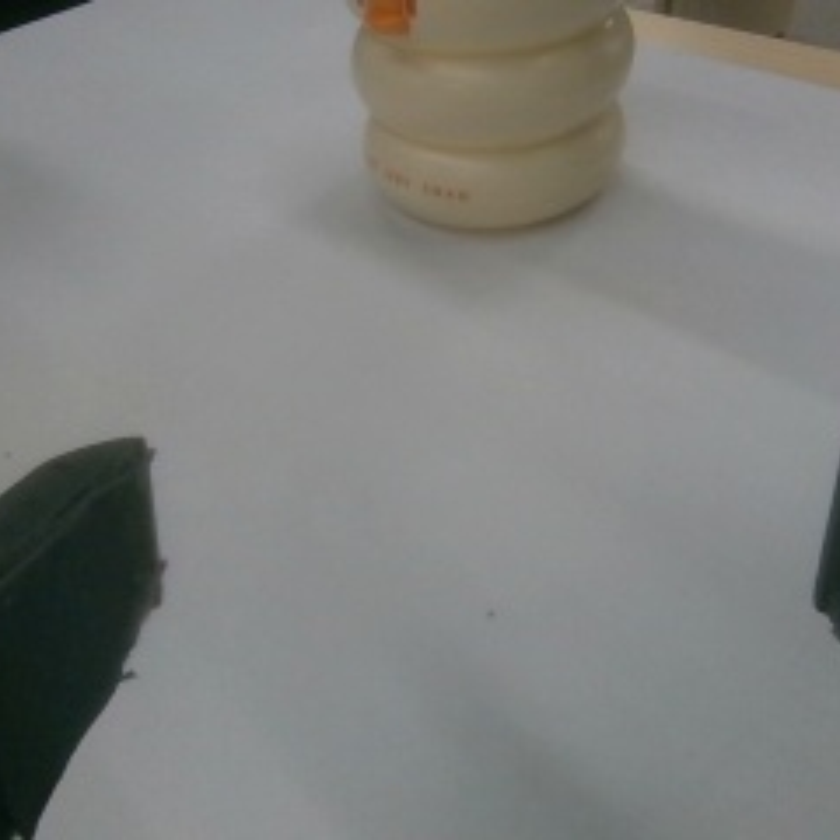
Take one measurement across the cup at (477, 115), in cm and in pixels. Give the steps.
Physical span: about 9.6 cm
Edges: (365, 115), (621, 115)
Span in the image = 621 - 365 = 256 px
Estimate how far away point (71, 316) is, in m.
0.276
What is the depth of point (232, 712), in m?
0.166
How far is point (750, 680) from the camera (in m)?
0.162
